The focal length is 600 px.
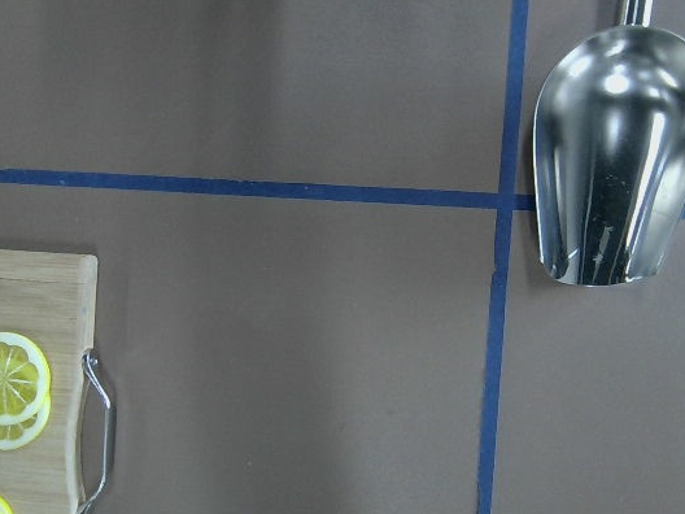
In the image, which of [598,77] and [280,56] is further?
[280,56]

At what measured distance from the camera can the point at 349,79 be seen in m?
0.378

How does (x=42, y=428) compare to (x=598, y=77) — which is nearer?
(x=598, y=77)

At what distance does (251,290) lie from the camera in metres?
0.380

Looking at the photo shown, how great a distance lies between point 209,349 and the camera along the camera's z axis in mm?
381

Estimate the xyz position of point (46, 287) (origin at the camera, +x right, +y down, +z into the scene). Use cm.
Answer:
(-18.6, 1.9, 37.1)

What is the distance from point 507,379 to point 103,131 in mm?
301

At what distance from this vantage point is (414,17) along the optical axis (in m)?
0.377

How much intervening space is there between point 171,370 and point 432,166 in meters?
0.210

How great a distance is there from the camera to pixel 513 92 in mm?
377

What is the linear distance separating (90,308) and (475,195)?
10.01 inches

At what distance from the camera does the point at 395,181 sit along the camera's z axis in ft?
1.242

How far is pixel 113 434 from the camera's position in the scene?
381mm

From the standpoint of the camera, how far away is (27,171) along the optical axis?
0.379m

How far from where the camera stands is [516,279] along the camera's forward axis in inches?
14.92

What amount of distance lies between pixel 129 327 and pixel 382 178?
18.7cm

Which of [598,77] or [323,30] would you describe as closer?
[598,77]

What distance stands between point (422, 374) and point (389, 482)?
72mm

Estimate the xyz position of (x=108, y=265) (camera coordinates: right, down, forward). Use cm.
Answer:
(-15.0, 0.5, 38.0)

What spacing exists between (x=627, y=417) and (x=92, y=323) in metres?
0.344

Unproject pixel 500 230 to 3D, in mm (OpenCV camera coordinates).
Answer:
(99, -17, 378)
